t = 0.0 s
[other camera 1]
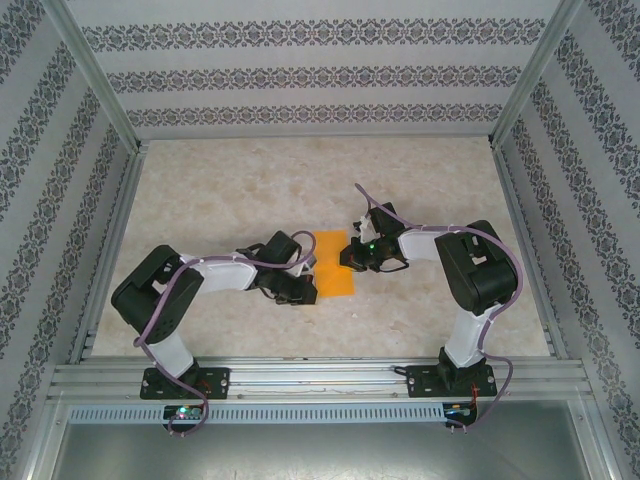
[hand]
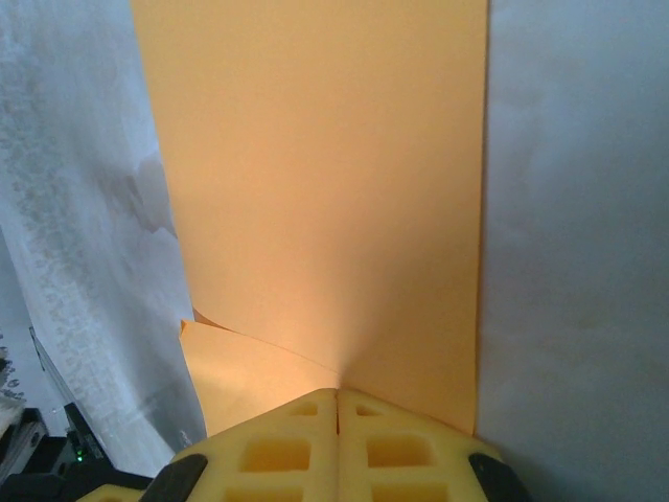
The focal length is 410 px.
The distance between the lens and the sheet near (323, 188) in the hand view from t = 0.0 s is 8 cm.
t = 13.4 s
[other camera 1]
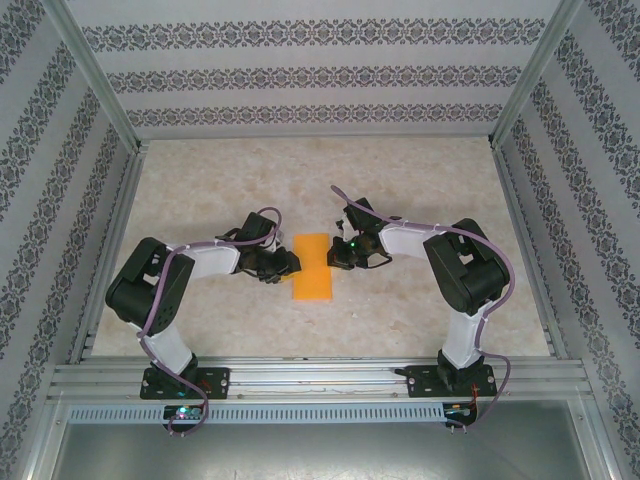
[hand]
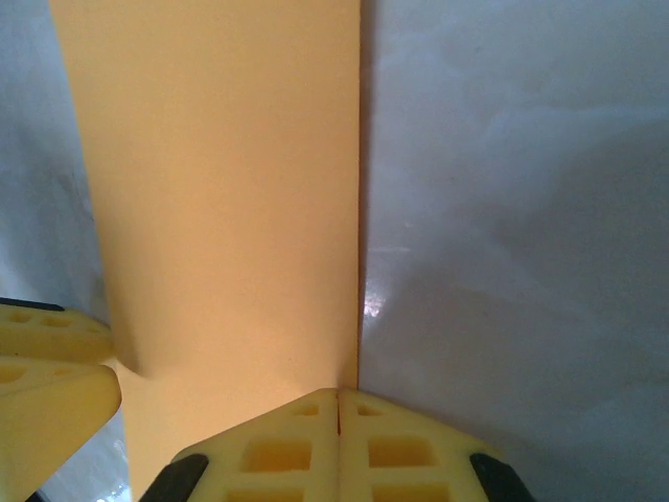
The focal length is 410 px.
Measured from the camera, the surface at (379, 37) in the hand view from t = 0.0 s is 6 cm away.
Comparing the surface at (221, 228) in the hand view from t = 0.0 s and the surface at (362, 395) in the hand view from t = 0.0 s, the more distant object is the surface at (221, 228) in the hand view from t = 0.0 s.
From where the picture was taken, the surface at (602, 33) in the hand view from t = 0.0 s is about 4 cm away.
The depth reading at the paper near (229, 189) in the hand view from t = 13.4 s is 9 cm.
